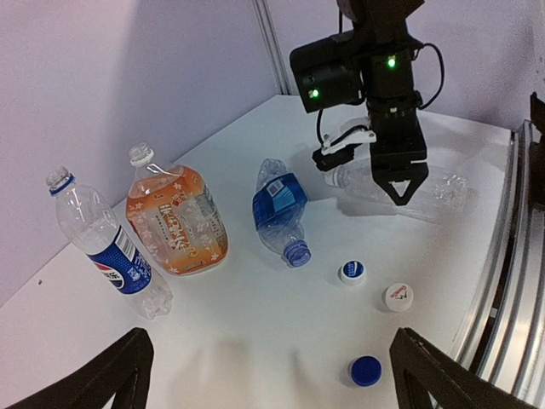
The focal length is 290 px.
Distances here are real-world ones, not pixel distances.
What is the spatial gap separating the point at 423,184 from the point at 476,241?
0.136 meters

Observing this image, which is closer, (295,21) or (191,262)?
(191,262)

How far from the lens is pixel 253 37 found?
0.785 metres

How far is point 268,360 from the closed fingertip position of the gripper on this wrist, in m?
0.223

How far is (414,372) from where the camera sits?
0.075 m

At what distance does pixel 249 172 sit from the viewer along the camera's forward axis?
580 mm

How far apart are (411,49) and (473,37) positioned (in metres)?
0.421

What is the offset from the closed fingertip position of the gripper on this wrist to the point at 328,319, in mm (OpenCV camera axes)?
(64, 81, 208)

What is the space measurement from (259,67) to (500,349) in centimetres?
89.2

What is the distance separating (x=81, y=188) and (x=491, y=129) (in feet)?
2.360

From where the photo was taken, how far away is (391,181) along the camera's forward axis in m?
0.316

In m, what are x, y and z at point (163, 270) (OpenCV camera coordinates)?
(-0.169, 0.111, 0.426)

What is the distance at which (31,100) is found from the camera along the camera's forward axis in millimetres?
425

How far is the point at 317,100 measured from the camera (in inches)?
10.74

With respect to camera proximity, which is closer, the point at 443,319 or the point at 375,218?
the point at 443,319

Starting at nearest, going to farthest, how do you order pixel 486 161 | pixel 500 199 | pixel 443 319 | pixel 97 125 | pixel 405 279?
pixel 443 319, pixel 405 279, pixel 500 199, pixel 486 161, pixel 97 125

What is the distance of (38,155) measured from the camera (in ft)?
1.537

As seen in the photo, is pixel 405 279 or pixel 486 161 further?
pixel 486 161

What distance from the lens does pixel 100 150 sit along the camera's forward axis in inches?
22.55

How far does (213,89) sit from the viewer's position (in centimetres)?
74.7

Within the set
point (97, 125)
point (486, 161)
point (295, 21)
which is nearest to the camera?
point (486, 161)

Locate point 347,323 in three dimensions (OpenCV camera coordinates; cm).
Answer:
(8.4, 13.5, 29.1)

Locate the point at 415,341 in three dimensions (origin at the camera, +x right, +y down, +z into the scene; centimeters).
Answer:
(4.7, 4.6, 7.9)

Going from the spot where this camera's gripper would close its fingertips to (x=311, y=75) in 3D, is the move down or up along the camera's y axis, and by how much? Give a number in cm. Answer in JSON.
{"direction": "up", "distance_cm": 17.2}

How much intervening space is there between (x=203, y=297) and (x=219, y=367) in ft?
0.347

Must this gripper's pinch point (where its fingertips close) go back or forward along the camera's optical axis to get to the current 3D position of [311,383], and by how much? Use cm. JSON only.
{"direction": "forward", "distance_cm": 15.6}

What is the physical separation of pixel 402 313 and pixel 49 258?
0.710 metres
